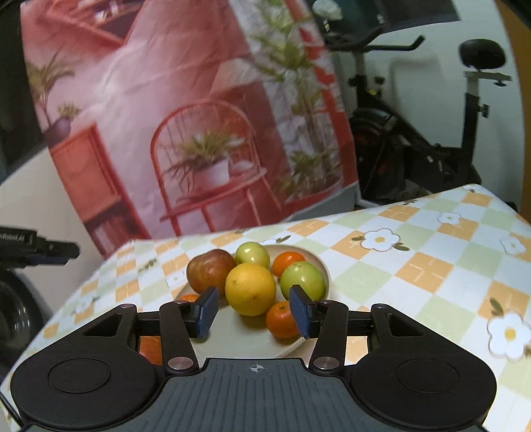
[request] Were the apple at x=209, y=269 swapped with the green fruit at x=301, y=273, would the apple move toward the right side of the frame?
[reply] yes
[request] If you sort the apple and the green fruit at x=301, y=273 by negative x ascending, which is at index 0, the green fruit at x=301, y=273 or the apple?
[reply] the green fruit
